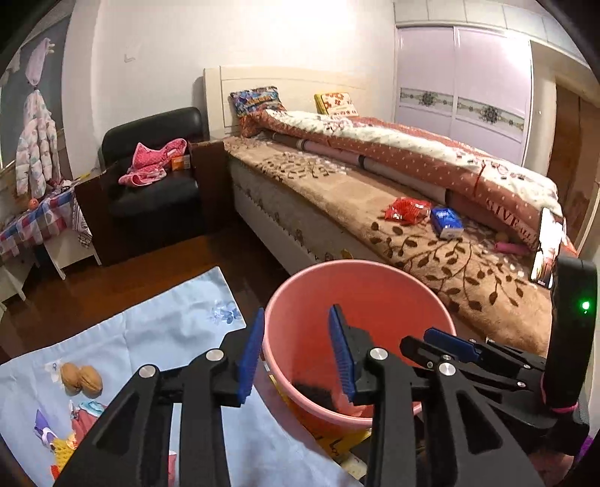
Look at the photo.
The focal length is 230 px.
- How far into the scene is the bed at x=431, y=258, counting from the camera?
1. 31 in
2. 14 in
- 2
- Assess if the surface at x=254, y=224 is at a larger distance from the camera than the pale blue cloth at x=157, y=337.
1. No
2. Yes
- 2
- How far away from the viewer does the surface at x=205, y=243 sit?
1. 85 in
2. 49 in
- 2
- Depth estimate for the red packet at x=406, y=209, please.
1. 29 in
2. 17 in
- 2
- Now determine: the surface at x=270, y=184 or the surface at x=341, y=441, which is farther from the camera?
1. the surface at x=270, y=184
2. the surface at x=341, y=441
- 1
